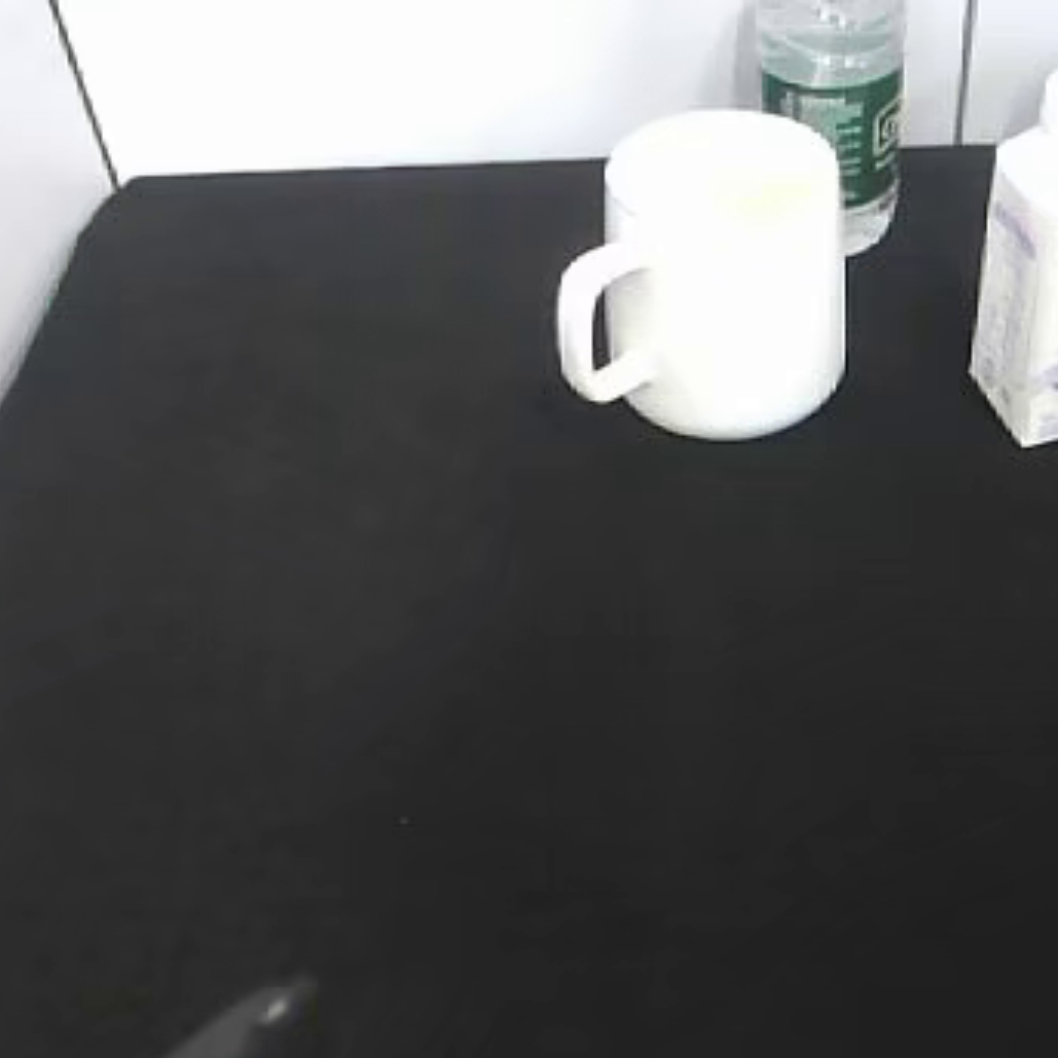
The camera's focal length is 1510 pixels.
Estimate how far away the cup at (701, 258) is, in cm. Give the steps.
Physical span ~ 11.4 cm
Edge pixels: (701, 112), (701, 436)
Span in the image = 436 - 112 = 324 px
Distance from the camera = focal length * physical span / span in the image = 1510 * 11.4 / 324 = 53.1 cm
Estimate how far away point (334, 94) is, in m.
0.678
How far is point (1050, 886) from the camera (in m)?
0.412
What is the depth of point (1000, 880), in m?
0.414
